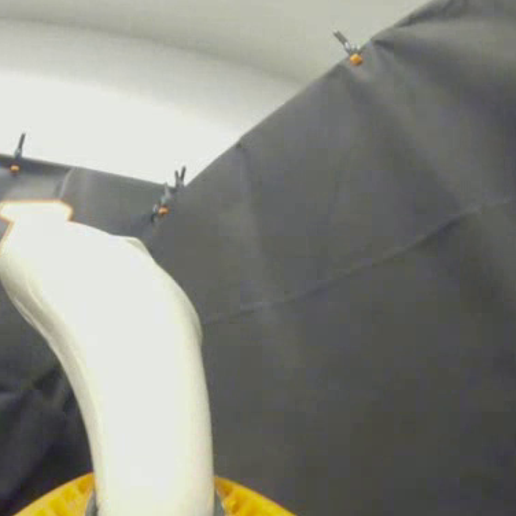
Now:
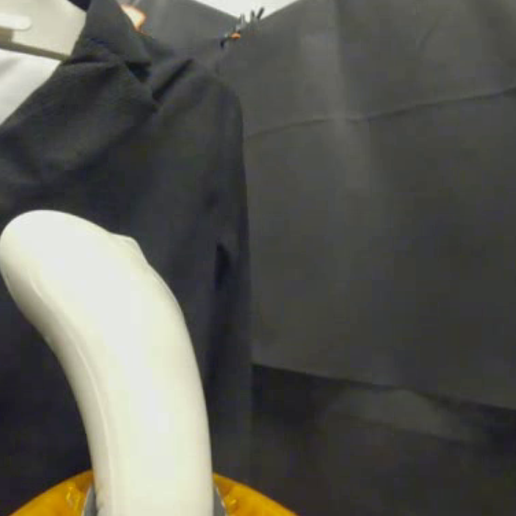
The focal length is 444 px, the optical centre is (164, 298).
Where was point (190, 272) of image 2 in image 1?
out of view
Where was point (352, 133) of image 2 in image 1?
[279, 319]
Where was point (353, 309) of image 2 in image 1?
[309, 490]
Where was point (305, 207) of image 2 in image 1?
[251, 398]
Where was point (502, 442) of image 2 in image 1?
out of view
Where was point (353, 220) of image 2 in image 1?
[294, 408]
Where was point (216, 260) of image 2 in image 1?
out of view
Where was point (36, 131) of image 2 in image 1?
out of view
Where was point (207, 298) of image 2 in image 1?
out of view
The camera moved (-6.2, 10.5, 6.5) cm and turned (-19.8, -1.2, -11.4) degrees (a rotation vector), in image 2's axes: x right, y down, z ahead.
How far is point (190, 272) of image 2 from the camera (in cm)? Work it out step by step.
Same point in image 1: out of view, so can't triangulate
Estimated depth: about 24.4 cm
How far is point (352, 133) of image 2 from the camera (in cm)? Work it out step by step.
Same point in image 1: (279, 319)
Lens distortion: too large to triangulate
Estimated depth: about 48.3 cm
